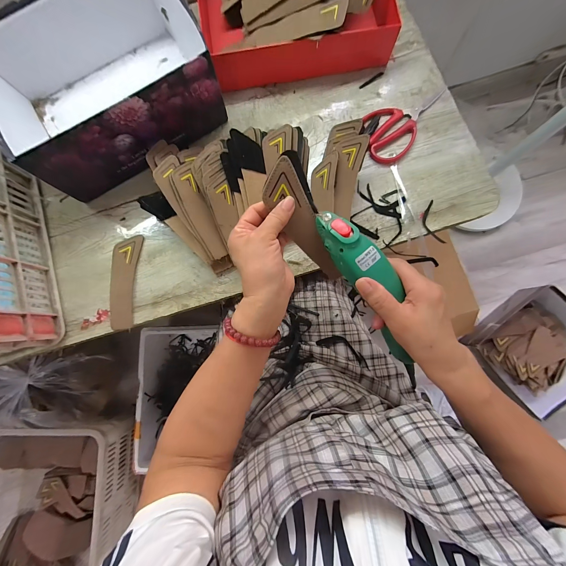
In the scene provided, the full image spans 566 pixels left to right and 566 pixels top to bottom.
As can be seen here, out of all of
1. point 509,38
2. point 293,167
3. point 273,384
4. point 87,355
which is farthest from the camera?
point 509,38

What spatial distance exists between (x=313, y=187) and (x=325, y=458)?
0.362 metres

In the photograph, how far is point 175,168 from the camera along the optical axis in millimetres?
390

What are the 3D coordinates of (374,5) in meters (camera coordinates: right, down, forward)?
(0.175, -0.531, 0.484)

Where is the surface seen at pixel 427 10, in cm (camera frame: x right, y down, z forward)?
(43.6, -82.0, 76.0)

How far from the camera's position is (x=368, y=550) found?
0.521ft

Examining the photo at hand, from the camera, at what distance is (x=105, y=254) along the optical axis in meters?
0.434

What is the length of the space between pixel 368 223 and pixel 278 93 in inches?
11.88

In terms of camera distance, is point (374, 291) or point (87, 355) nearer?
point (374, 291)

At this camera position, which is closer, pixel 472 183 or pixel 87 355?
pixel 472 183

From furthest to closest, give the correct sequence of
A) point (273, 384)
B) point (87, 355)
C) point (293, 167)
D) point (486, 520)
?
point (87, 355), point (273, 384), point (293, 167), point (486, 520)

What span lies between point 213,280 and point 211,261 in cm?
3.7

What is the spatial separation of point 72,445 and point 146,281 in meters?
0.768

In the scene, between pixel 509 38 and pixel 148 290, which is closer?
pixel 148 290

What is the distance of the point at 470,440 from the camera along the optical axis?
244 millimetres

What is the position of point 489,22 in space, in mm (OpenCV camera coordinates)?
(636, -803, 777)

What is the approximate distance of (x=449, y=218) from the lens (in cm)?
41.6

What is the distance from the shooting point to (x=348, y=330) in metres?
0.414

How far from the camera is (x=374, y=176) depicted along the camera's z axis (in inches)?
17.20

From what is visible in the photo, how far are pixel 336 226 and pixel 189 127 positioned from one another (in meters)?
0.351

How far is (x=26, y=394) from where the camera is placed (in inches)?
27.07

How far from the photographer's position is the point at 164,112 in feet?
1.259

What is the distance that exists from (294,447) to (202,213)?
0.335m
